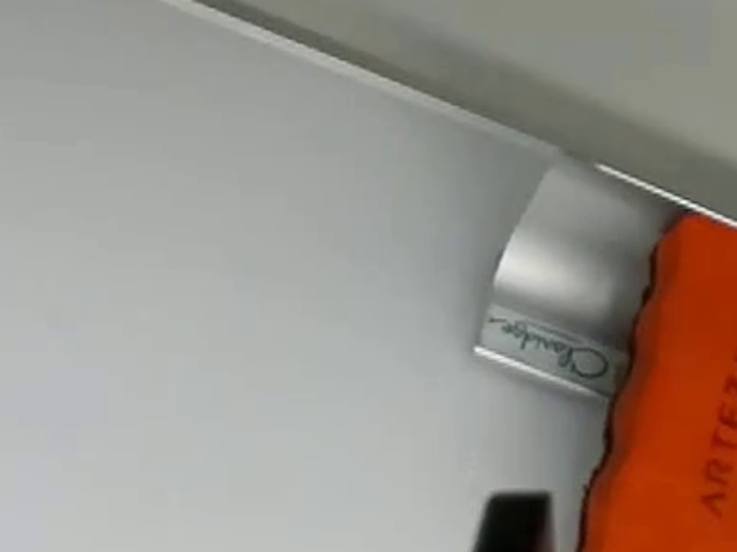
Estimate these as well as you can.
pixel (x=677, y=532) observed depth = 33 cm.
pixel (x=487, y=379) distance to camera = 39 cm.
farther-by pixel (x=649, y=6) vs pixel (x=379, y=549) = 14 cm.
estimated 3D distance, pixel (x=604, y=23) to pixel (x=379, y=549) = 22 cm.
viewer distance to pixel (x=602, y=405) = 38 cm.
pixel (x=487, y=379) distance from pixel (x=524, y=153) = 9 cm.
